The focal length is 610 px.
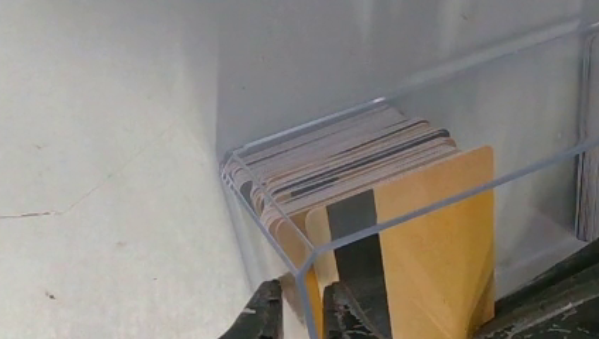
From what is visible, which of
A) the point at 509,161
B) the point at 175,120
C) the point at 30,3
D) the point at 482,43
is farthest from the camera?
the point at 509,161

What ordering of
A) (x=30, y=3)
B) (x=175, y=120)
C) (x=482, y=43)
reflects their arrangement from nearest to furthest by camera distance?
(x=30, y=3) → (x=175, y=120) → (x=482, y=43)

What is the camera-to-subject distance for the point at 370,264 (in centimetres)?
15.6

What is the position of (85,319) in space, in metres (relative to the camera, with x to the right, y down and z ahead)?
(-0.064, 0.045, 0.180)

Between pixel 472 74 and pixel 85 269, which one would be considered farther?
pixel 472 74

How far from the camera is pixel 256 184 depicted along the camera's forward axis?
0.161 metres

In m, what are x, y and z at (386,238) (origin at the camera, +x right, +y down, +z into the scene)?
(0.022, 0.018, 0.155)

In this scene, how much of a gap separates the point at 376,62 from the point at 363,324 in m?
0.097

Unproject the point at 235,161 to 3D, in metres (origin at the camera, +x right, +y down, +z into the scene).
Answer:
(-0.018, -0.002, 0.175)

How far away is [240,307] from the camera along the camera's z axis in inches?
7.94

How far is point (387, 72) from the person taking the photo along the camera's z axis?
0.621 ft

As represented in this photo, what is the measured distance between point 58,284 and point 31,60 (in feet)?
0.210

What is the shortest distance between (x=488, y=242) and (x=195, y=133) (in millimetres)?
88

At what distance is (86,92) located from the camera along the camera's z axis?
0.157 m

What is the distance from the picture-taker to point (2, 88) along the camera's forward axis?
0.487 feet

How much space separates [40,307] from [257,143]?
7.9cm

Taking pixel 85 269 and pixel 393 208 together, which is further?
pixel 85 269

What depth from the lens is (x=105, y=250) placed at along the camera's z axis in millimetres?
175

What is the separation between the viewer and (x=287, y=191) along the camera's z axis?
0.506 feet

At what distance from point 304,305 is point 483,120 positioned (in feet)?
0.327

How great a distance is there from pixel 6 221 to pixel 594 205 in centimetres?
20.7

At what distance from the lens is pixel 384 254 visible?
15.6 centimetres

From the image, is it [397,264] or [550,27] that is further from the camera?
[550,27]
